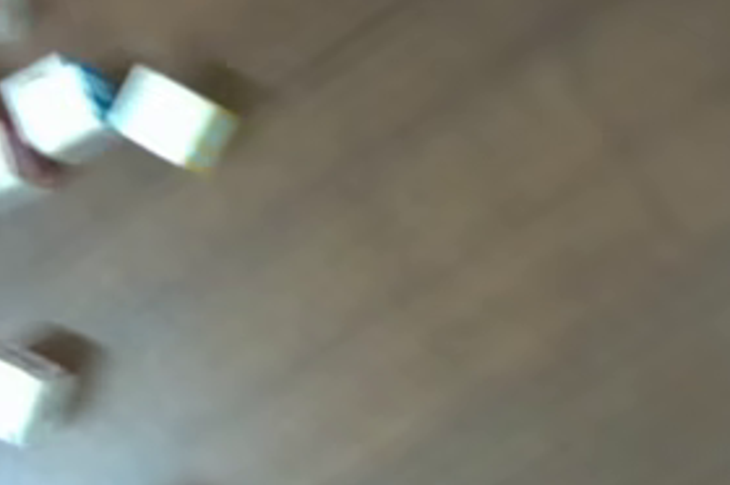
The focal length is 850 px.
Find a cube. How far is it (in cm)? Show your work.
Pixel: (56, 92)
Edges: (18, 132), (112, 86)
Span in pixels = √((112 - 18)² + (132 - 86)²) = 105 px
Physical span ≈ 4.3 cm
Distance from the camera = focal length × physical span / span in pixels = 850 × 4.3 / 105 = 34.8 cm
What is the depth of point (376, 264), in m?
0.366
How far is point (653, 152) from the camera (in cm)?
35.4
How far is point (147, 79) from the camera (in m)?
0.349
